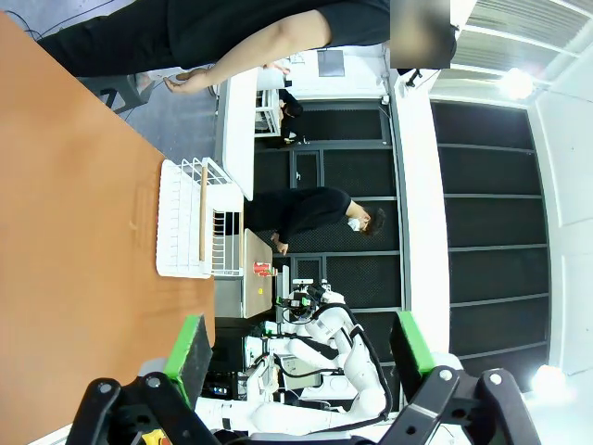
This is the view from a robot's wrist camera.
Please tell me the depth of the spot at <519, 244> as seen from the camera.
4.71 m
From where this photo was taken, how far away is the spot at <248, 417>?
0.86 m
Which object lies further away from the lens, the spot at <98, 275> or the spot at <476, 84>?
The spot at <476, 84>
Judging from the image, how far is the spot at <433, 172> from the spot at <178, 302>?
4.93 m
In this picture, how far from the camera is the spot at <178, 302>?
0.91 m
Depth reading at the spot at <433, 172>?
5.01 m
